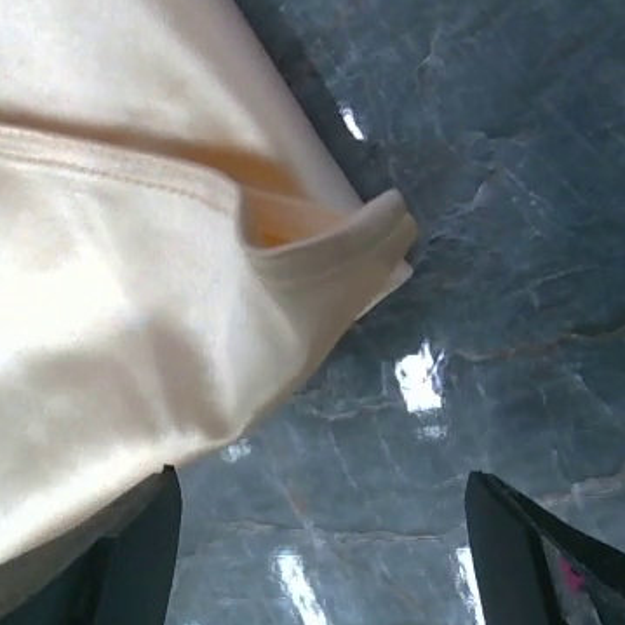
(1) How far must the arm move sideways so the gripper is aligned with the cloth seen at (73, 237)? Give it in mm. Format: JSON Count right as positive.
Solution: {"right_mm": -58}
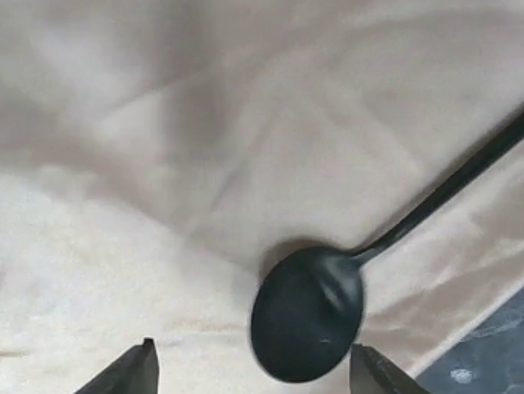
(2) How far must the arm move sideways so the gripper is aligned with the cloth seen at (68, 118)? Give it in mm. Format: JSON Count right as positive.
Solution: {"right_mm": -60}
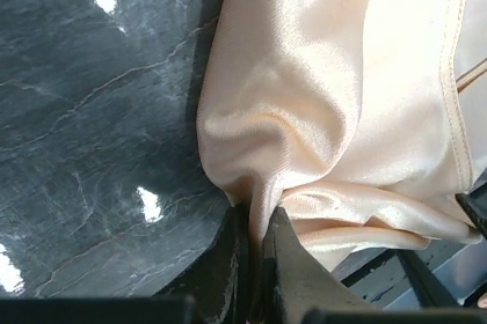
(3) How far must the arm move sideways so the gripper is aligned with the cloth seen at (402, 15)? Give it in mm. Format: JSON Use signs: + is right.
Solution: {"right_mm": 48}
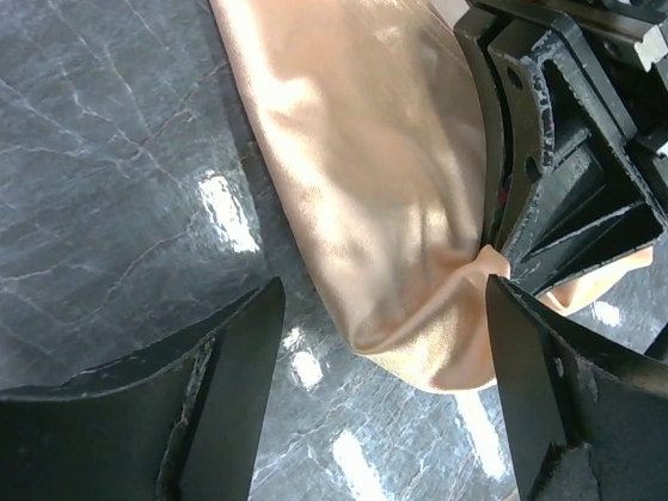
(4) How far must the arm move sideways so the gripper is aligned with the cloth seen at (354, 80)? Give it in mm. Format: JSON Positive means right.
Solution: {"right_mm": -11}
